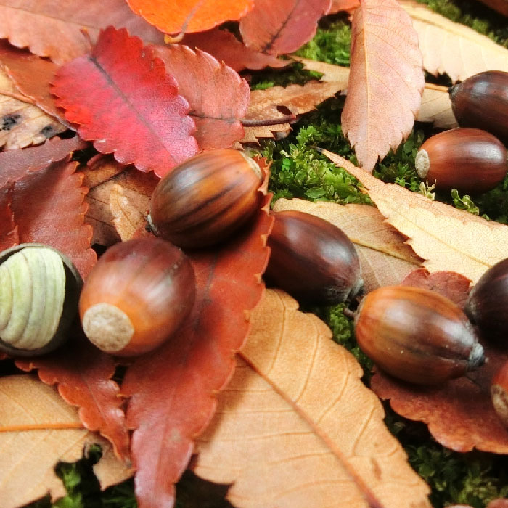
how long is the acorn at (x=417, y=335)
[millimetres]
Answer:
Approximately 20 millimetres.
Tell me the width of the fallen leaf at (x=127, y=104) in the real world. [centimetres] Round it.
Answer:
I'd put it at 2 centimetres.
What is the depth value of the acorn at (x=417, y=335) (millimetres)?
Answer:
About 138 millimetres from the camera.
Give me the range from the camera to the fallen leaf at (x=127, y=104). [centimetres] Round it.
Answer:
About 17 centimetres.
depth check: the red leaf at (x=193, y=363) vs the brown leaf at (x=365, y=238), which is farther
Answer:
The brown leaf, I'd say.
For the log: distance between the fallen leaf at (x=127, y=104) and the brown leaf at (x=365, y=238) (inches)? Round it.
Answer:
Just about 2 inches.
